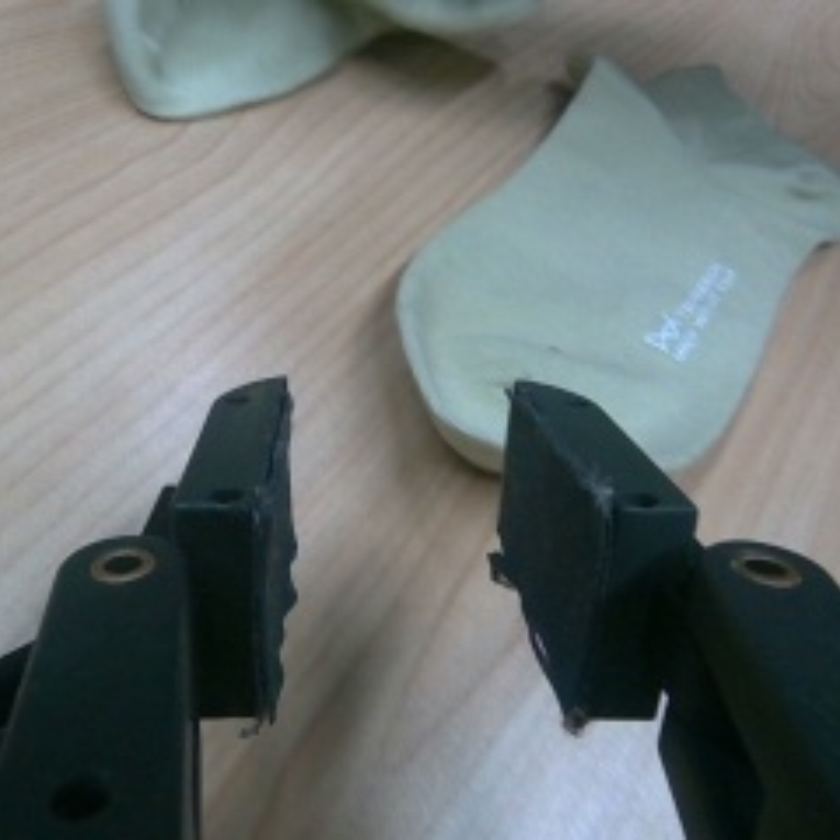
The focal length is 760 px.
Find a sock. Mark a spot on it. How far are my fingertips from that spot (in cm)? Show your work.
Where the fingertips would meet: at (398, 464), depth ≈ 11.2 cm
Sock: at (600, 285), depth ≈ 18.4 cm
Ahead = object depth - fingertip depth = 18.4 - 11.2 = 7.2 cm
Right of the fingertips ≈ 5.6 cm
Down from the fingertips ≈ -3.9 cm
Straight-line distance = sqrt(ahead^2 + right^2 + down^2) = sqrt(7.2^2 + 5.6^2 + (-3.9)^2) = 9.9 cm
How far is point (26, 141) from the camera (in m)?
0.186
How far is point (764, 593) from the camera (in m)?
0.065
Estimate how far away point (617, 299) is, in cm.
18.2
